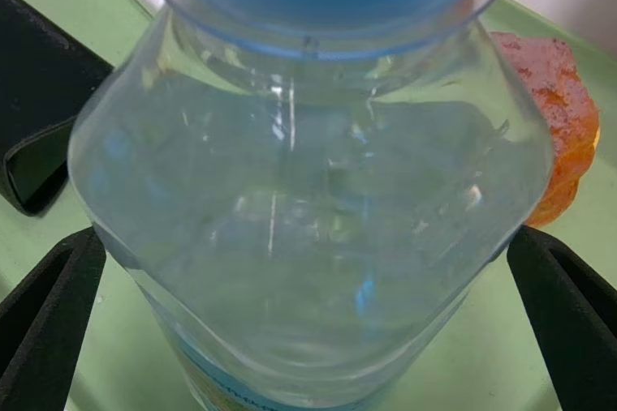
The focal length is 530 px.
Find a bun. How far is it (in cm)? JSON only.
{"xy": [555, 92], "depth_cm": 16.8}
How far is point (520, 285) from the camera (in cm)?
11.3
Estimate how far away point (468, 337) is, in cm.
18.8
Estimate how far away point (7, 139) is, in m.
0.186
